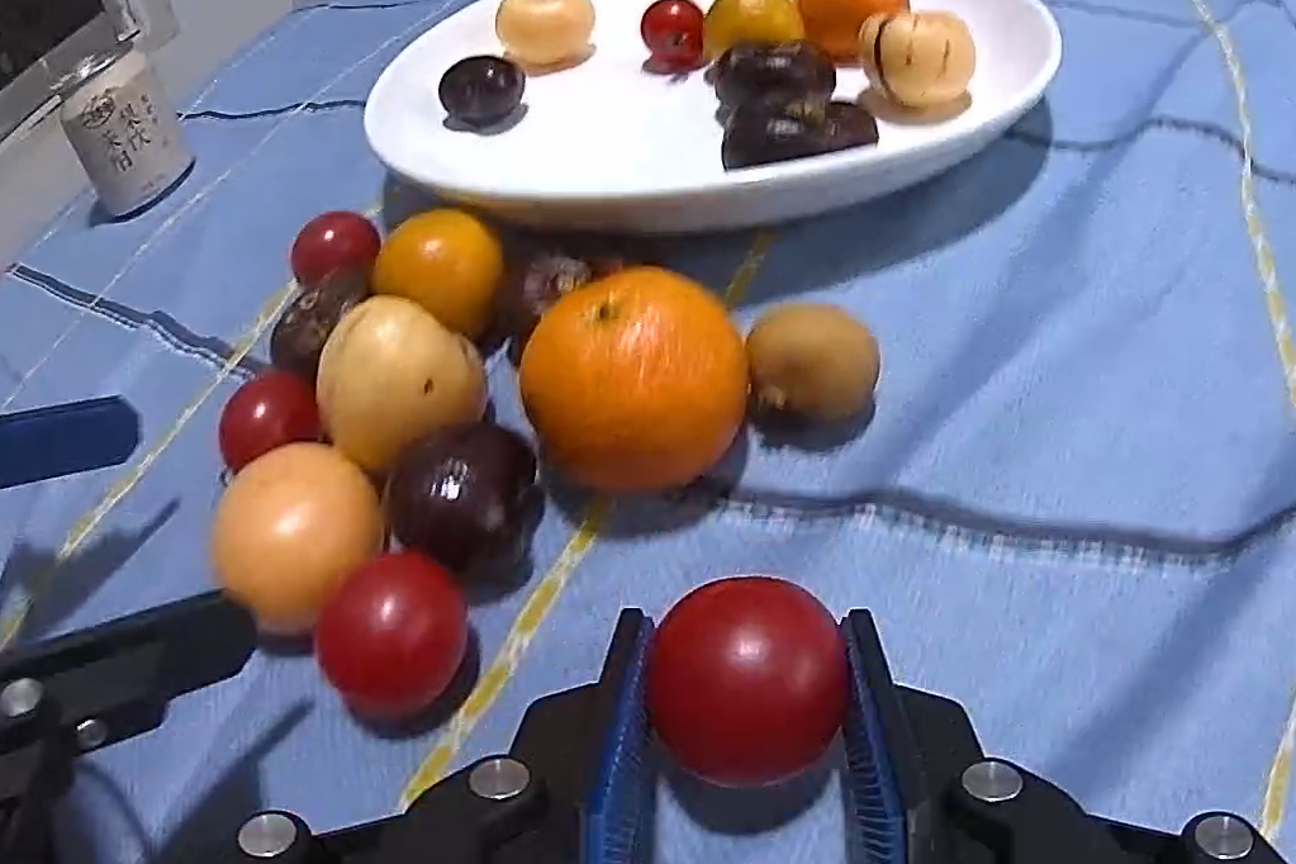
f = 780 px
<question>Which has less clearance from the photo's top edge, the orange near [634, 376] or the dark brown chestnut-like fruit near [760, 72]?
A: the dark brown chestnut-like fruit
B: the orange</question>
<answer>A</answer>
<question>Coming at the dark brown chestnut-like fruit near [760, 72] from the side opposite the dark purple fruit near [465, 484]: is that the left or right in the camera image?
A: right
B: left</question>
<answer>A</answer>
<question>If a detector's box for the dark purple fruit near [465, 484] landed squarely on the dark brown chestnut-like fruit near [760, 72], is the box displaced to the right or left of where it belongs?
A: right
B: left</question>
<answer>A</answer>
